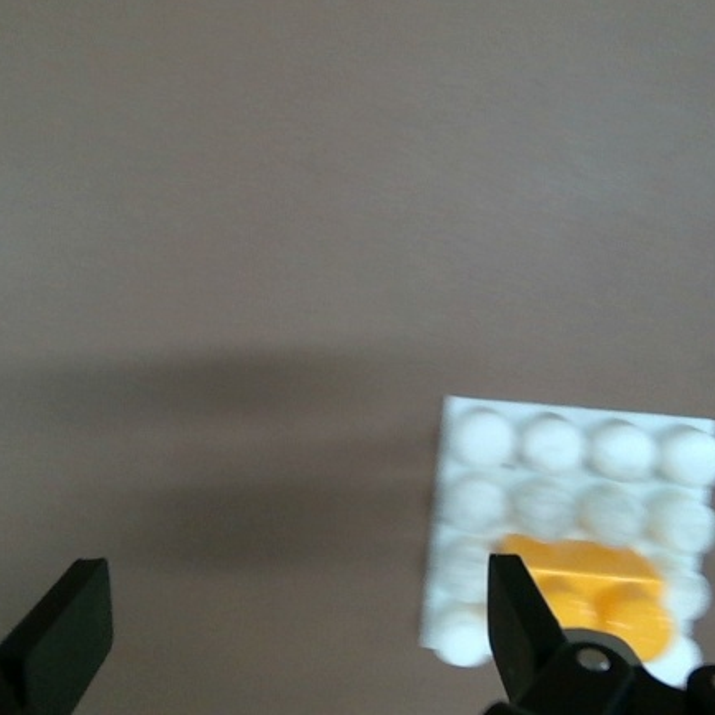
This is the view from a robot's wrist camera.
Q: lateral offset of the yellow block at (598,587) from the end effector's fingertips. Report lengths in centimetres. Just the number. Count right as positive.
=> 11.7
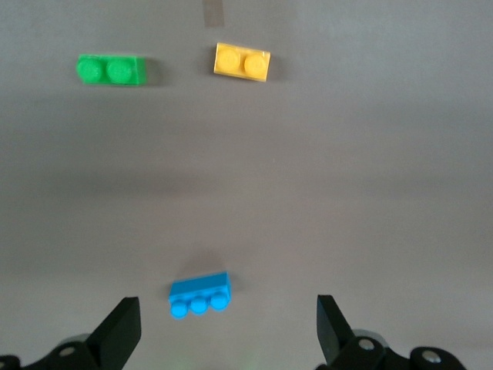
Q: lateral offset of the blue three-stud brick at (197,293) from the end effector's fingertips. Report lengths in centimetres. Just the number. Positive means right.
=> -7.1
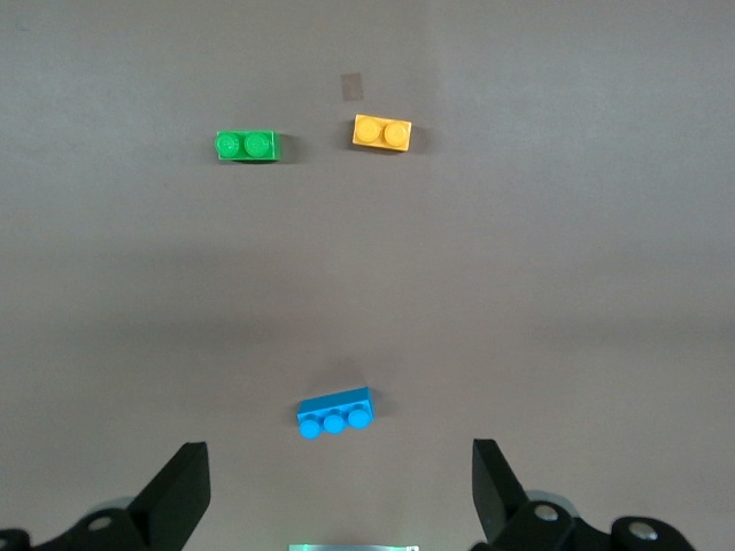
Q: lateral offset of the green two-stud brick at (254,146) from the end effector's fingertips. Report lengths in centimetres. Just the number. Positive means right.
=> -11.6
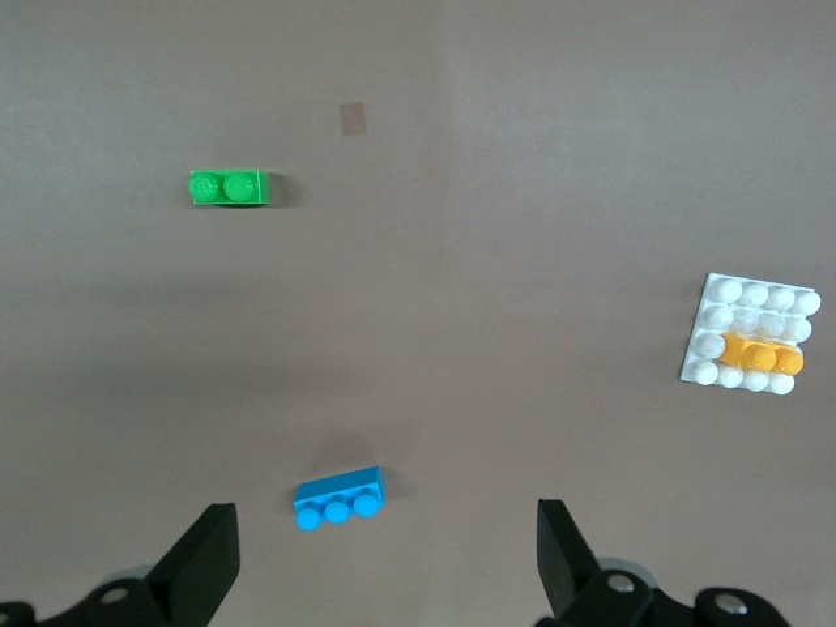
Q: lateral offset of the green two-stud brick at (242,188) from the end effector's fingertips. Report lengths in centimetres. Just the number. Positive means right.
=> -15.3
